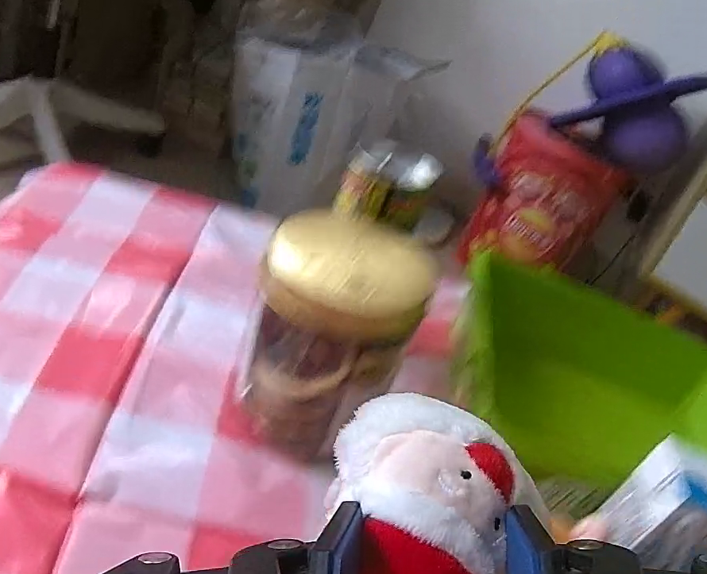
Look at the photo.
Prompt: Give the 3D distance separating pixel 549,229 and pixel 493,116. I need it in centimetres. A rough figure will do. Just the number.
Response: 36

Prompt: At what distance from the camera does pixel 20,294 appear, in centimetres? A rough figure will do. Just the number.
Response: 35

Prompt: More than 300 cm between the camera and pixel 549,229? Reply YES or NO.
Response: NO

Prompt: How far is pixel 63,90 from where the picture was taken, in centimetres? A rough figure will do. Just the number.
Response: 109

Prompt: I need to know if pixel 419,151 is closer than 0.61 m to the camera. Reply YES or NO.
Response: NO

